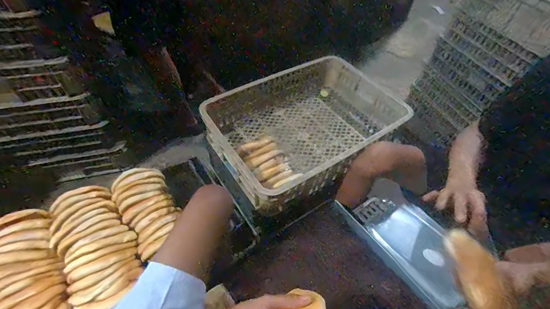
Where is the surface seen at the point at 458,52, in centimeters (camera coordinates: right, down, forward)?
(82.0, -45.6, 124.8)

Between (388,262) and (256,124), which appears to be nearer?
(388,262)

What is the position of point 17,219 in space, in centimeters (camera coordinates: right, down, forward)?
(-74.5, 18.7, 80.6)

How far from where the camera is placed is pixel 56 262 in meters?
0.74

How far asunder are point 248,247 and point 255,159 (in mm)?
265

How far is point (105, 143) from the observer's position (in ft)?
3.10

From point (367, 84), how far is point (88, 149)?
1029 millimetres

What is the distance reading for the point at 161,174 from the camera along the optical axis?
99.8 centimetres

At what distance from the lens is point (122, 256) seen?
0.78 m

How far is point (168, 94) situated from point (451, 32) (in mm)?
1256

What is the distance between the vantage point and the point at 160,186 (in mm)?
951

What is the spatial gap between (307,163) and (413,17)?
61.67 inches

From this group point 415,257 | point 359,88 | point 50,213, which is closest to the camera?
point 415,257

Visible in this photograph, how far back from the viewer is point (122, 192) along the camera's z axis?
0.90 meters

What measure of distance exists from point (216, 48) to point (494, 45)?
43.27 inches

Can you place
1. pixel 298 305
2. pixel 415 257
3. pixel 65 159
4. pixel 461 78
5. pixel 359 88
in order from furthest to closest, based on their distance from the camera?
pixel 461 78
pixel 359 88
pixel 65 159
pixel 415 257
pixel 298 305

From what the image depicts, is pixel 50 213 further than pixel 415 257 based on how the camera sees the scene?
Yes

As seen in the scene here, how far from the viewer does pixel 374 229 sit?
0.80m

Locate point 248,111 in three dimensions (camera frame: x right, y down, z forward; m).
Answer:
(-0.103, -0.165, 1.072)

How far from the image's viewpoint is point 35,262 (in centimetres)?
73.4

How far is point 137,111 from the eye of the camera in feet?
2.99

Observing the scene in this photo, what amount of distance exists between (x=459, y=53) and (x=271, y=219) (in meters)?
1.13

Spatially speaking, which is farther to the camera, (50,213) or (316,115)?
(316,115)
